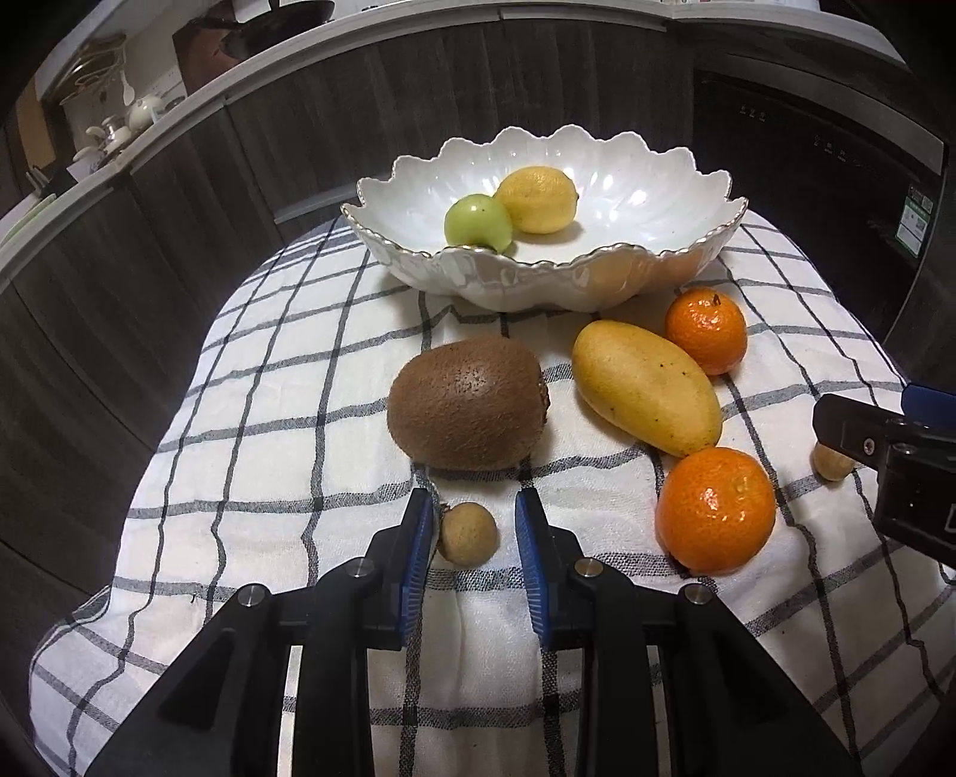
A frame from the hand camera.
A grasp on the brown kiwi at pixel (x=469, y=403) requires a jaw opening of about 6.1 centimeters.
Between the yellow mango at pixel (x=635, y=379) and the white scalloped bowl at pixel (x=652, y=219), the greater distance from the camera belongs to the white scalloped bowl.
The distance between the lens and the brown kiwi at pixel (x=469, y=403) is 12.6 centimeters.
In this image, the depth of the green fruit at pixel (x=476, y=219) is roughly 22.3 centimeters.
